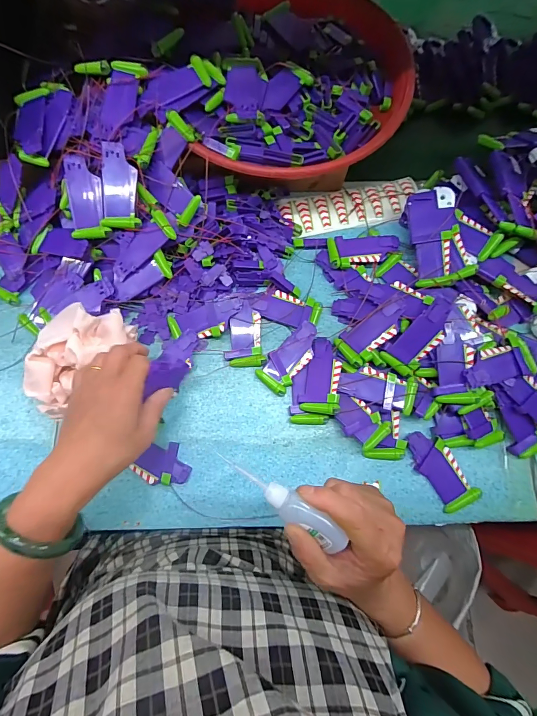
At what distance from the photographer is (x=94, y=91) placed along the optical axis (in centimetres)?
39.7

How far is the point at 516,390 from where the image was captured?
0.395 m

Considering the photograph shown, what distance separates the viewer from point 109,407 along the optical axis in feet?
0.980

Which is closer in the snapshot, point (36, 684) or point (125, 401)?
point (36, 684)

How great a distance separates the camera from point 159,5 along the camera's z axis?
1.300ft

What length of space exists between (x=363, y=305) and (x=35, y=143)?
1.354ft

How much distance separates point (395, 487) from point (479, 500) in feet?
0.298

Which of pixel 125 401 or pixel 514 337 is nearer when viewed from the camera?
pixel 125 401

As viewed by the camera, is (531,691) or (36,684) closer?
(36,684)

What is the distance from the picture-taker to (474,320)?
16.81 inches

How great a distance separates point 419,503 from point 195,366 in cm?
29.8

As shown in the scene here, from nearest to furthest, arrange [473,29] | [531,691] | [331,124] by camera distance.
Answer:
[331,124] < [473,29] < [531,691]

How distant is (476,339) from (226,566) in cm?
36.3

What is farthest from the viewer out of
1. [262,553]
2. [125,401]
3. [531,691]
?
[531,691]

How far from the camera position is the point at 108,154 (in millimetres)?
380

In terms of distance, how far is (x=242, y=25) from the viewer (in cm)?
44.4

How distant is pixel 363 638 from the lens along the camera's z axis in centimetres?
26.5

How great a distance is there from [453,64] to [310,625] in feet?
2.388

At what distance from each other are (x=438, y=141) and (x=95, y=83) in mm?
468

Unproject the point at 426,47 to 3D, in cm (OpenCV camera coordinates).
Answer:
(23.8, -46.8, 53.9)

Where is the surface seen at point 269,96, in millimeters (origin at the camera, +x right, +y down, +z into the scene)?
(1, -305, 409)

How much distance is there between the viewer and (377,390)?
39.9 cm

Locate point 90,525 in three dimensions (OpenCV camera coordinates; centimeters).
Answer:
(-19.1, 18.0, 36.8)
